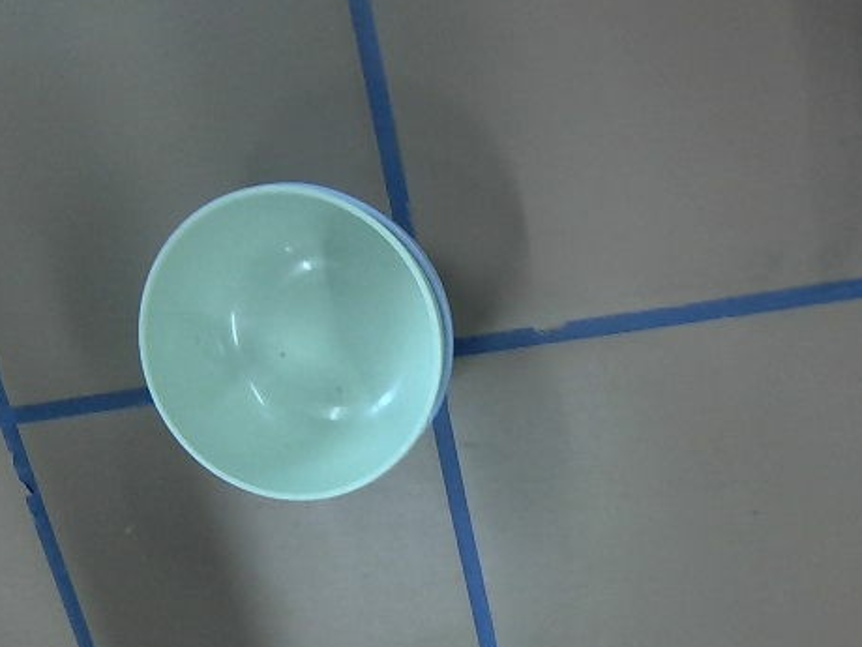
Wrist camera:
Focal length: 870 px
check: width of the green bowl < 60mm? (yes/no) no
